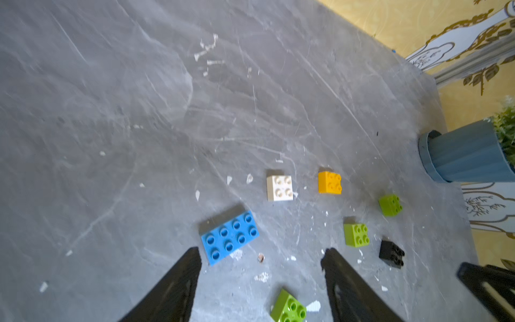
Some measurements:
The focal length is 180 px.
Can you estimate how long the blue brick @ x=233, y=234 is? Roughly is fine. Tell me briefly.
The real-world length of the blue brick @ x=233, y=234 comes to approximately 6 cm.
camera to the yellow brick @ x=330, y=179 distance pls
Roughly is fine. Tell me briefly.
The yellow brick @ x=330, y=179 lies at roughly 29 cm from the camera.
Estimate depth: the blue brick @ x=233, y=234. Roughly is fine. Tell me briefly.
Looking through the camera, the blue brick @ x=233, y=234 is about 21 cm away.
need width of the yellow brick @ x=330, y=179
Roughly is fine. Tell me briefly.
A grasp on the yellow brick @ x=330, y=179 requires a jaw opening of about 3 cm.
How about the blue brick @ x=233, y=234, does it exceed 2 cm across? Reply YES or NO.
YES.
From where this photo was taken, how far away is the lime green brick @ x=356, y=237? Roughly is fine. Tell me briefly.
The lime green brick @ x=356, y=237 appears at a camera distance of 29 cm.
